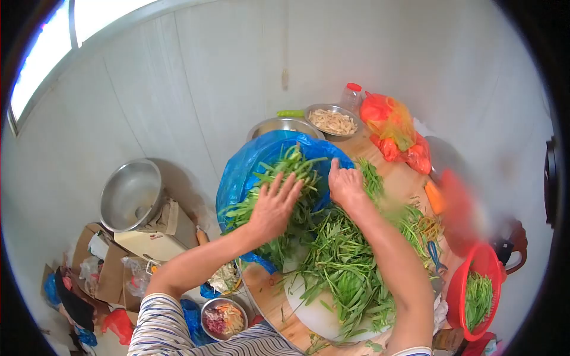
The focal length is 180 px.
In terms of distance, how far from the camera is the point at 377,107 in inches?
33.33

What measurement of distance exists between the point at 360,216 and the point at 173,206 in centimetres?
78.6

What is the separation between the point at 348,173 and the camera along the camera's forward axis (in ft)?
1.33

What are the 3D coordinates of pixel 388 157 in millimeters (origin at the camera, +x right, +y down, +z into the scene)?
(492, -108, 708)

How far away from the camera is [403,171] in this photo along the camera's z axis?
68.6cm

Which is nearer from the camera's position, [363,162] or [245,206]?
[245,206]

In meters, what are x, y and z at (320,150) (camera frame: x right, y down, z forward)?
(0.110, -0.083, 0.471)

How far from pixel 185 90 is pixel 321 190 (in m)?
0.72

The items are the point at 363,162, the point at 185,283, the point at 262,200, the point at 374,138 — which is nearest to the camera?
the point at 185,283

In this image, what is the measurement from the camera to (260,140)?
0.54 m

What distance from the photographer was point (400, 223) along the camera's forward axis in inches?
19.35

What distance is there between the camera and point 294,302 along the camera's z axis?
1.260 ft

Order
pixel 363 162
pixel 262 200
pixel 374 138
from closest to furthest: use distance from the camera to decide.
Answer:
1. pixel 262 200
2. pixel 363 162
3. pixel 374 138

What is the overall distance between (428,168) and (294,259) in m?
0.76

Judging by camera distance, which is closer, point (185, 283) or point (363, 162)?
point (185, 283)

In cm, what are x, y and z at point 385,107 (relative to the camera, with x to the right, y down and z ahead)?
(58.2, -40.8, 81.5)

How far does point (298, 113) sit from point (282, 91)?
0.15 metres

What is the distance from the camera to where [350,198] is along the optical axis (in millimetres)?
359

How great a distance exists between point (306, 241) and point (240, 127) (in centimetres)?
72.9

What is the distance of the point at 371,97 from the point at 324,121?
394 mm

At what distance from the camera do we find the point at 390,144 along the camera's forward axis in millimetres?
687

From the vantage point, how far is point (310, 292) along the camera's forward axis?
393 millimetres
